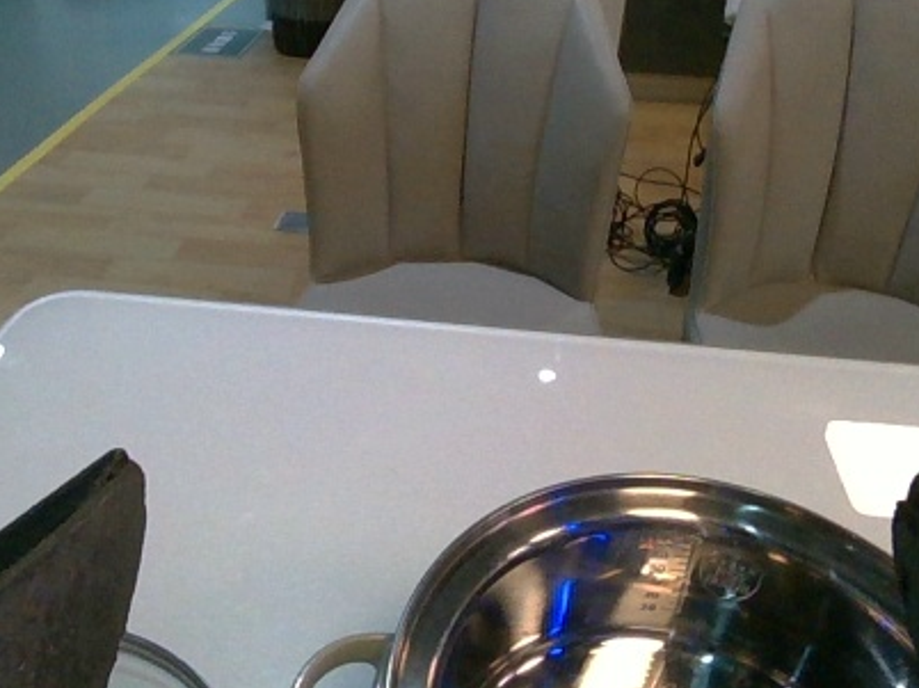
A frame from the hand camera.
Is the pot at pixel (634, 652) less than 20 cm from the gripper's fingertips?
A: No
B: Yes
A
